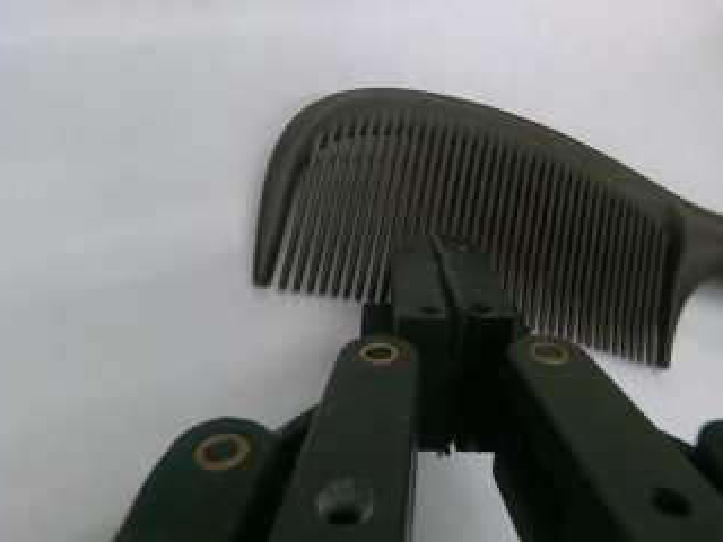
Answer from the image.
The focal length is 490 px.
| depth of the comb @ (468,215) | 4.5 in. |
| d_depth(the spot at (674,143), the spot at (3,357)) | 2.5 in. |
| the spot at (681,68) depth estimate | 6.4 in. |
